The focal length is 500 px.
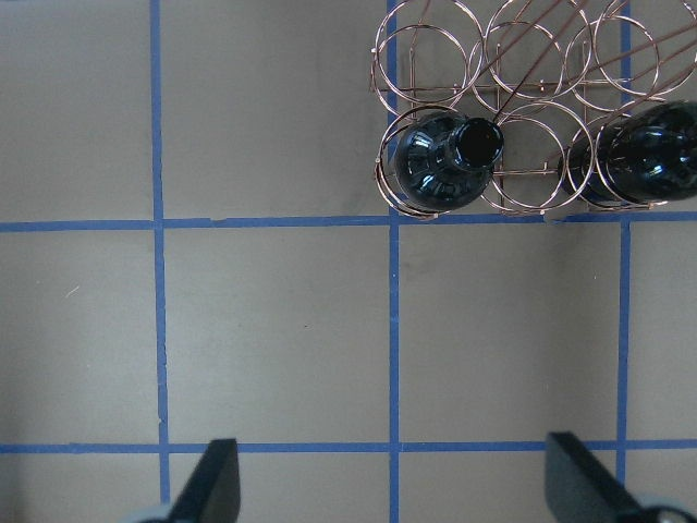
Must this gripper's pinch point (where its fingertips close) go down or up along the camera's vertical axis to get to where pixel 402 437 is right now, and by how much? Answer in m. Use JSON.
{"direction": "down", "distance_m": 0.130}

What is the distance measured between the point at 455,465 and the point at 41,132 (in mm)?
556

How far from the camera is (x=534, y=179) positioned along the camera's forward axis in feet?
1.69

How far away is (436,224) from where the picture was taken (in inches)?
20.45

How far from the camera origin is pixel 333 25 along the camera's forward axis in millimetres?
511

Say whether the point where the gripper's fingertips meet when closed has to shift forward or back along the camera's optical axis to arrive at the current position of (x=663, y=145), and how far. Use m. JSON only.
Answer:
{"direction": "forward", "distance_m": 0.200}

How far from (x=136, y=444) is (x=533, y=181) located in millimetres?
500

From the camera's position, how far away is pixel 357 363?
1.732 ft

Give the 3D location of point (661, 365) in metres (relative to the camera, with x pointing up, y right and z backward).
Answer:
(-0.112, 0.320, -0.523)

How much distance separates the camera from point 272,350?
0.53 meters

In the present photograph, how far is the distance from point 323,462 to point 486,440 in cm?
17.3

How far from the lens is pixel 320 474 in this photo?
53.5cm

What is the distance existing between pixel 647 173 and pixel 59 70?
55.7 centimetres

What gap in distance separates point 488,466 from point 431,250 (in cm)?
23.8

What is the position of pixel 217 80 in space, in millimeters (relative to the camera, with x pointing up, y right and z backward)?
(182, -141, -515)

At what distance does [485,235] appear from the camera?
0.52 metres

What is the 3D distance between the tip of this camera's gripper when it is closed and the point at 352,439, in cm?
39.6

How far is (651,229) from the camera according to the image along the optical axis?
0.52 metres

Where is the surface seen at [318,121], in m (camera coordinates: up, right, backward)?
(0.140, -0.038, -0.516)

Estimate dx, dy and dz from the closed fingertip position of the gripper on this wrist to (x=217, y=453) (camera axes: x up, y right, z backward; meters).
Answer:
(0.008, -0.047, 0.026)

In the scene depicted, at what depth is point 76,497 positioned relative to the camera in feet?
1.77

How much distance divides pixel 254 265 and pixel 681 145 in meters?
0.39
